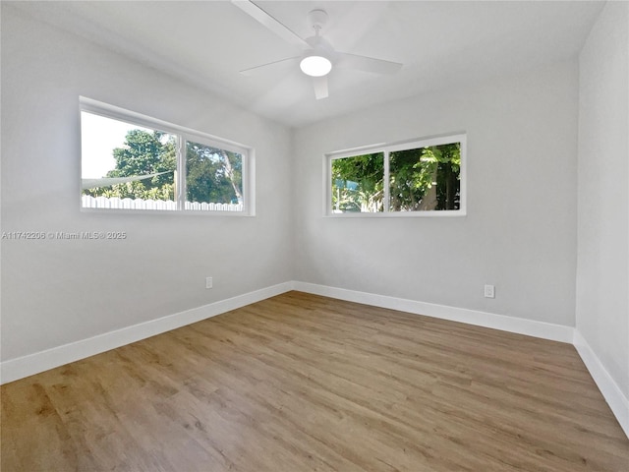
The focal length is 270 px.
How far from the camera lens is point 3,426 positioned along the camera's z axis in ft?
4.70

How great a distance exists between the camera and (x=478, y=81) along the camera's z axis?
2.72 m

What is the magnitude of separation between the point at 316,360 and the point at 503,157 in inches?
100

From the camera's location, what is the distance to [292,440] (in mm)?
1336

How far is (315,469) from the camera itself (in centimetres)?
117

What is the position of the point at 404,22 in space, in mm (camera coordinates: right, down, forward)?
(633, -1506, 1912)

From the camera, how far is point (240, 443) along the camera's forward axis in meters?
1.31

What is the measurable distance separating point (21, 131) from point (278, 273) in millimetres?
2918

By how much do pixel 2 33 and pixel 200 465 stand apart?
9.38 ft

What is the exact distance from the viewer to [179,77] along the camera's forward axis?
2670 millimetres

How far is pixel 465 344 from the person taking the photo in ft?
7.77

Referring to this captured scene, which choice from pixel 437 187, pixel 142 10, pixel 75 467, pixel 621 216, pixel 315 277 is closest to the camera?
pixel 75 467

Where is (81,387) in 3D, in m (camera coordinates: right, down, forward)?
(-1.52, 0.99, 1.77)

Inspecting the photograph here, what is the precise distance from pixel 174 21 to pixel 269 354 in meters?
2.59

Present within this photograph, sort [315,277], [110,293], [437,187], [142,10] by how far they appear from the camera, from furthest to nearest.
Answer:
[315,277], [437,187], [110,293], [142,10]

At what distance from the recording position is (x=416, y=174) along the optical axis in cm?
321

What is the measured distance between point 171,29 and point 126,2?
0.29 metres

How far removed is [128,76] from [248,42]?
113cm

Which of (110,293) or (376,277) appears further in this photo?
(376,277)

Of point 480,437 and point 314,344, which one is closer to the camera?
point 480,437

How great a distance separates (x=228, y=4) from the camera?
177 cm

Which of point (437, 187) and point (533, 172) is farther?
point (437, 187)

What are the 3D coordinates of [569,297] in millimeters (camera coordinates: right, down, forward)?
(2241, 540, 2385)
